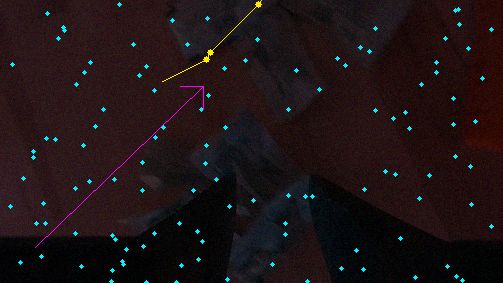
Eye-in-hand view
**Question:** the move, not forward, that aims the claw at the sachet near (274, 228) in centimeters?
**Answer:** 0.0 centimetres to the left, 2.0 centimetres down

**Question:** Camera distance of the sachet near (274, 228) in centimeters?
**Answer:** 11.5 centimetres

